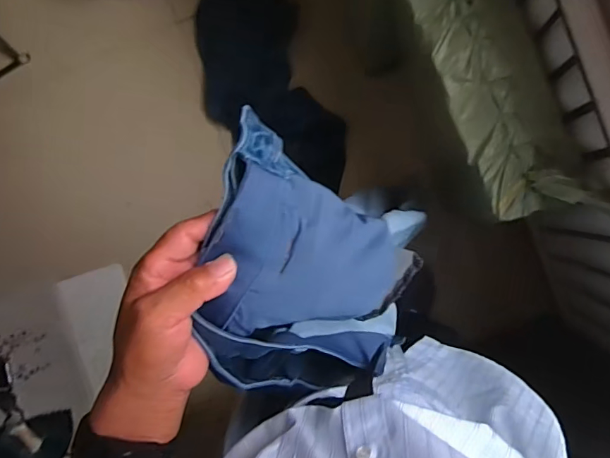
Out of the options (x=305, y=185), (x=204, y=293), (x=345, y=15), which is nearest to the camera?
(x=204, y=293)

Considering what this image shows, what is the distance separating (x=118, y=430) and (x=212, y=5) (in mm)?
1322

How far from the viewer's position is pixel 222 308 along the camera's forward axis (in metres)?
0.353

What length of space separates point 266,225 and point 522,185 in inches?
21.70

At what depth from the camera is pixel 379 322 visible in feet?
1.818

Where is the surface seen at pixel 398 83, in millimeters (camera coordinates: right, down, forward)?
(273, -424, 1325)

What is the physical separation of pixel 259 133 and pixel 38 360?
3.878ft

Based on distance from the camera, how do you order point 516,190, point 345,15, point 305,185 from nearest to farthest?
point 305,185 → point 516,190 → point 345,15

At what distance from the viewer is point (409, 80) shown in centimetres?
130.2

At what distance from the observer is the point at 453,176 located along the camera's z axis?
4.494 ft

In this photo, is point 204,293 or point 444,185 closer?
point 204,293

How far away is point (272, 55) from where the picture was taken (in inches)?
54.63

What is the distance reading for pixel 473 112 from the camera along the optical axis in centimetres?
75.3

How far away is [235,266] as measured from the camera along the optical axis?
34.8 centimetres

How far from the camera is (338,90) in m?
1.427

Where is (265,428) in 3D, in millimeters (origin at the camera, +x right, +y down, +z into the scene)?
(-34, 175, 408)

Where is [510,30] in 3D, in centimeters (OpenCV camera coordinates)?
(35.1, -33.9, 76.0)

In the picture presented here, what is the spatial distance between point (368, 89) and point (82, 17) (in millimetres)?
1082

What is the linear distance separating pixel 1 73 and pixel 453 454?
200.8cm

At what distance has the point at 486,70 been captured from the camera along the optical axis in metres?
0.740

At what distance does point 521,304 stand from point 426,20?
3.055 ft

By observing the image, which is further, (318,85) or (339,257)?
(318,85)

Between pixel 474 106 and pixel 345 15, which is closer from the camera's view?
pixel 474 106
